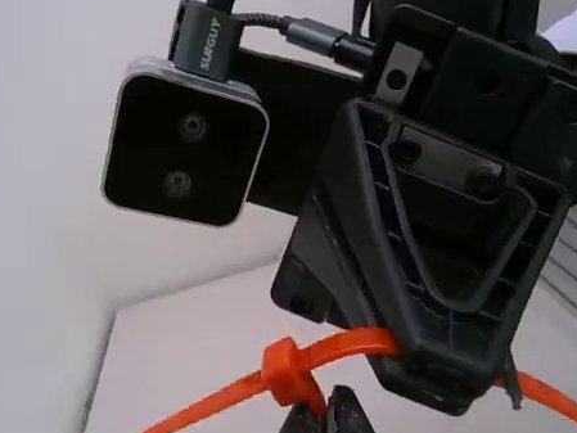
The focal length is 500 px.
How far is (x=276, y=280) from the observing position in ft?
0.533

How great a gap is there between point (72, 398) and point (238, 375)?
0.234m

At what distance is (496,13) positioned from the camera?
0.196 m

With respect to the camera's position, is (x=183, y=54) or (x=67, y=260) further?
(x=67, y=260)

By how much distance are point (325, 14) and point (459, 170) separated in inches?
28.76

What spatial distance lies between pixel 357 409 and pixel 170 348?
2.504 feet

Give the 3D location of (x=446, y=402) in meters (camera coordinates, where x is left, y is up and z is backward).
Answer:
(-0.025, -0.029, -0.076)

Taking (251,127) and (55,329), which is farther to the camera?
(55,329)

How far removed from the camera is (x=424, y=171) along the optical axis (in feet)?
0.431

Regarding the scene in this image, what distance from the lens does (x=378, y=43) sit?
5.79 inches

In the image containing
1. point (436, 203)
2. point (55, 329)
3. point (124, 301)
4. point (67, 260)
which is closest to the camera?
point (436, 203)

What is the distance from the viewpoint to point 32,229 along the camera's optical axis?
2.524 ft

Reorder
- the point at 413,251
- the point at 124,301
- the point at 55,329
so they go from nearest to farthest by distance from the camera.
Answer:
the point at 413,251 < the point at 55,329 < the point at 124,301

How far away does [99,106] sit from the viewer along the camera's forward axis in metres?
0.810

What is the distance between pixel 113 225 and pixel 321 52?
78.1 centimetres

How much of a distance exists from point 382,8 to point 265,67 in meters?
0.079

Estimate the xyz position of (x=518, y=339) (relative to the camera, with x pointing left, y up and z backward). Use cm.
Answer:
(-29.4, -15.8, -61.7)

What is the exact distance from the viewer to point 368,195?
10.5 cm

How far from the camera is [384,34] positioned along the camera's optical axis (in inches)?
5.71

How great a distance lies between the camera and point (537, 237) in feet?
0.365

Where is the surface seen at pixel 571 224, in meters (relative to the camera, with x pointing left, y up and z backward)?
(-0.439, -0.012, -0.747)

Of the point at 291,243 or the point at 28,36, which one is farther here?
the point at 28,36
